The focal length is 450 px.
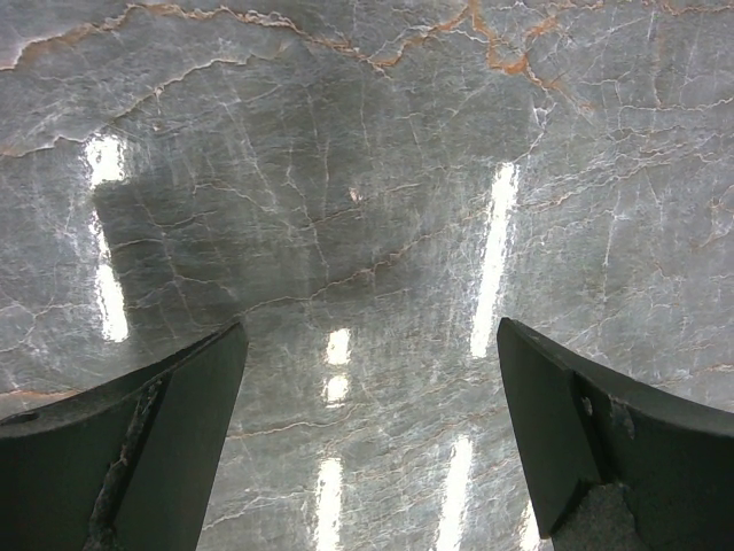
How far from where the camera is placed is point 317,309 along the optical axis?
0.521 ft

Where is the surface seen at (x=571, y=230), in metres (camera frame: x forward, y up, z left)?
(0.185, 0.019, -0.082)

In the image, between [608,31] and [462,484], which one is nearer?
[608,31]

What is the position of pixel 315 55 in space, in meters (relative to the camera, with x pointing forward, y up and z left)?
(0.135, 0.067, 0.017)

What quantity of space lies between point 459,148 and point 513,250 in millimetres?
47

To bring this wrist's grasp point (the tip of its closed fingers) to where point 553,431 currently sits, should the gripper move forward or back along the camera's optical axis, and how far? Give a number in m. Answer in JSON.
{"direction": "back", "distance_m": 0.046}

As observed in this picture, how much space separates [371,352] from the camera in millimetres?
171

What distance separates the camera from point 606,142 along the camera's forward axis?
17.8 cm

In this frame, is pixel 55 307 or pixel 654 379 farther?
pixel 654 379

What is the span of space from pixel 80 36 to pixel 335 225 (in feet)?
0.282

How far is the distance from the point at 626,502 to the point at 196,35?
14.7 centimetres

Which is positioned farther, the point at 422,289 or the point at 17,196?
the point at 422,289

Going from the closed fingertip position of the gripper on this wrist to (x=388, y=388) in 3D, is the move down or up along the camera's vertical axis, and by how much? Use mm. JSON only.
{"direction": "down", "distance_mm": 26}

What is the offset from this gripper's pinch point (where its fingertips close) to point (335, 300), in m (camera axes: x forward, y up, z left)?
(0.011, 0.010, 0.012)

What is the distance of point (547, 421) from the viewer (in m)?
0.106

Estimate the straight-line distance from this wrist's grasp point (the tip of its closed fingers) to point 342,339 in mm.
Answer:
20

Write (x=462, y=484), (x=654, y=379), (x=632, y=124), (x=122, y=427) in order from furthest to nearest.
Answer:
(x=654, y=379) > (x=462, y=484) > (x=632, y=124) > (x=122, y=427)

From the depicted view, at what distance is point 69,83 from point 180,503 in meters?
0.111

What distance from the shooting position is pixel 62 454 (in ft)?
0.210

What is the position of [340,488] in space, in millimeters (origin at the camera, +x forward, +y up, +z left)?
(185, -87, 14)

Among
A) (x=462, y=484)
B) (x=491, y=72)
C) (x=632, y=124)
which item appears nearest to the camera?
(x=491, y=72)

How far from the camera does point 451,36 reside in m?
0.146

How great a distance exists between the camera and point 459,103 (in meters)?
0.154

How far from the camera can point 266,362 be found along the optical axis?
0.159m

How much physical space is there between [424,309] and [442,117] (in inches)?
2.75

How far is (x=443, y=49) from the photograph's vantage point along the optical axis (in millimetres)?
147

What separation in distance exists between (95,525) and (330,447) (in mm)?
113
